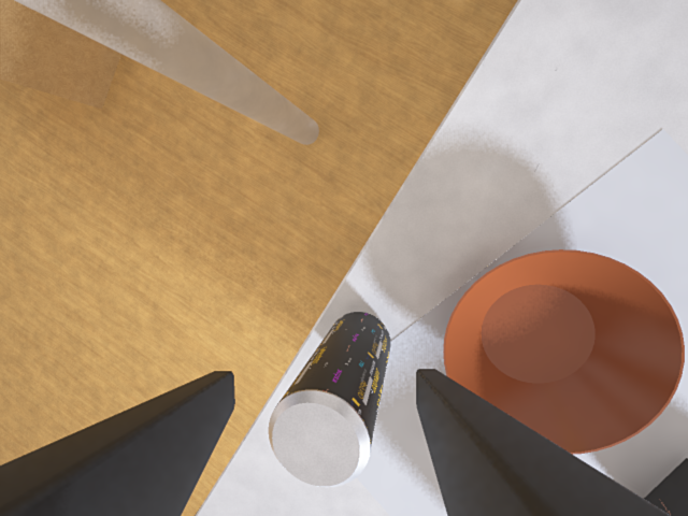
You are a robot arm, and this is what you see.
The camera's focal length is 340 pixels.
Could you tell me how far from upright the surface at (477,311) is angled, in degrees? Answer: Around 40 degrees
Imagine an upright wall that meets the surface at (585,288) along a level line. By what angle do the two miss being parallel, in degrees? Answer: Around 40 degrees
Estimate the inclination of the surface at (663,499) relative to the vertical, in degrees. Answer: Around 0 degrees
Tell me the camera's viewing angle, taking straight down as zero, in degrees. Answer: Around 15 degrees
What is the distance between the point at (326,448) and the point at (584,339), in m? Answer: Around 0.210m
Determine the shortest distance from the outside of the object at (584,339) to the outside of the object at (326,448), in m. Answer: Around 0.040m
